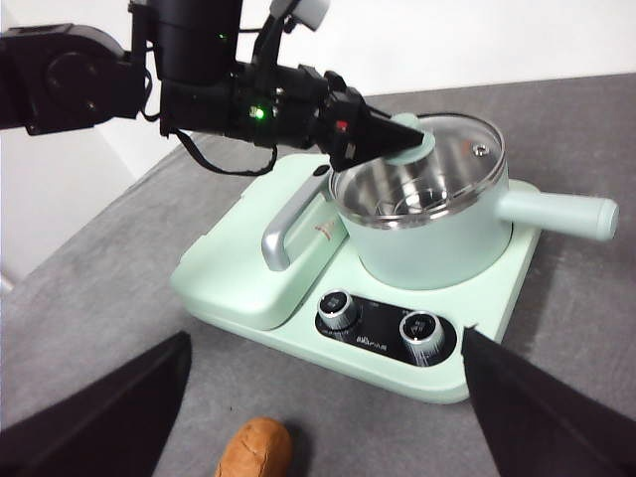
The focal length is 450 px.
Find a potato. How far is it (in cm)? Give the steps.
Position in the image: (253, 448)
Edges: (226, 446), (292, 446)
Span in the image = 292 - 226 = 66 px
True span ≈ 5.6 cm
Depth = focal length × true span / span in the image = 450 × 5.6 / 66 = 38.2 cm
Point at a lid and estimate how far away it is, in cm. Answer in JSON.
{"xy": [438, 149], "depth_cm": 39.3}
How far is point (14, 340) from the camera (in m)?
0.676
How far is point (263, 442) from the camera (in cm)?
36.7
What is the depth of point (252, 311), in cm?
42.8
